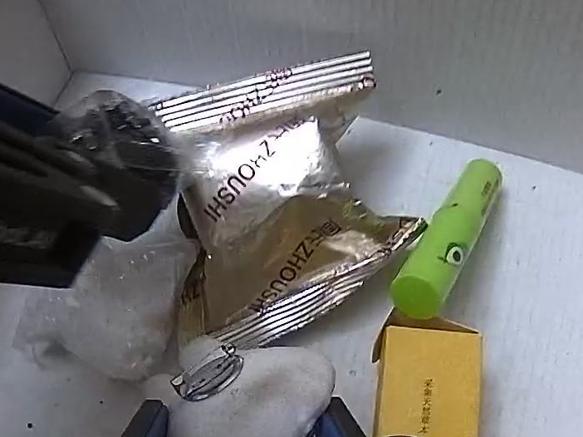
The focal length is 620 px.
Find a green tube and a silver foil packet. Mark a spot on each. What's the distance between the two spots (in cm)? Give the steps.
Green tube: pixel (429, 272), depth: about 18.4 cm
Silver foil packet: pixel (286, 239), depth: about 20.1 cm
Gap across the image: about 4.4 cm
Depth gap = 20.1 - 18.4 = 1.7 cm
Distance = sqrt(gap across the image^2 + depth gap^2) = sqrt(4.4^2 + 1.7^2) = 4.7 cm
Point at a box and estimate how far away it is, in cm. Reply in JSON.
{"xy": [540, 47], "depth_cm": 18.5}
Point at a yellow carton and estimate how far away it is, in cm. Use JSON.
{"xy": [429, 378], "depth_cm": 17.1}
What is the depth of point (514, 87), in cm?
20.3
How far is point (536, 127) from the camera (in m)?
0.212
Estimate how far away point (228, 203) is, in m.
0.196
